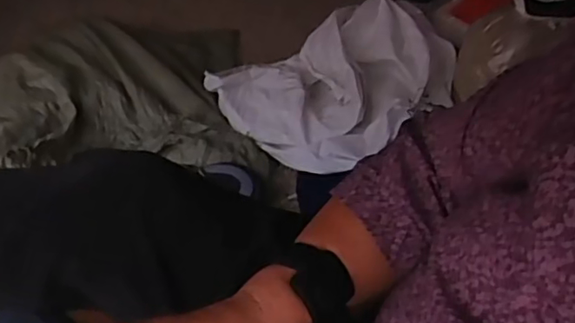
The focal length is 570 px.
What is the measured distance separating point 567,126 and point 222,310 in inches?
7.63

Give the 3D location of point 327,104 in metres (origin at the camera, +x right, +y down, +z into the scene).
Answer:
(0.082, -0.119, 1.189)

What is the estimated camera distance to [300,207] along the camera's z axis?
1.14m

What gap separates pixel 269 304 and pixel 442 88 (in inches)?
32.64

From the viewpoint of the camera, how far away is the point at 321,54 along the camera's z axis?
1.15 meters

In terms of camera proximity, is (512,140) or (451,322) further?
(512,140)

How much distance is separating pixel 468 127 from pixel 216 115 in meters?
0.91

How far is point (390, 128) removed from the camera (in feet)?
3.41

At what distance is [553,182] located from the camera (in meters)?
0.22

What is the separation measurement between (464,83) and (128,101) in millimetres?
705

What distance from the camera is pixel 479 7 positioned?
1.23 m

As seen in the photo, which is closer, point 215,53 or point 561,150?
point 561,150

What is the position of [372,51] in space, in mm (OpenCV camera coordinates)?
(165, -214, 1109)

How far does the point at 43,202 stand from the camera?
0.48 m

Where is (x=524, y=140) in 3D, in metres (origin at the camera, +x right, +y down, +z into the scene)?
(0.121, -0.011, 0.291)

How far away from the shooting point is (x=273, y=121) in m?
1.16

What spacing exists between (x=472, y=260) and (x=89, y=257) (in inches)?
12.83

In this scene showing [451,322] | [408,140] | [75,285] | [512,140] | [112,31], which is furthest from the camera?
[112,31]

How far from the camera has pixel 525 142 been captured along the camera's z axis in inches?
11.46

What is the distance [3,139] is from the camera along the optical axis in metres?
1.18

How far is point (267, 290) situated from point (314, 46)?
0.90 metres

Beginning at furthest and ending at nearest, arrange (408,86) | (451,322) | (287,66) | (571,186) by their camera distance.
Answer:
1. (287,66)
2. (408,86)
3. (451,322)
4. (571,186)

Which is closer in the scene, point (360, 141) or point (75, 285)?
point (75, 285)
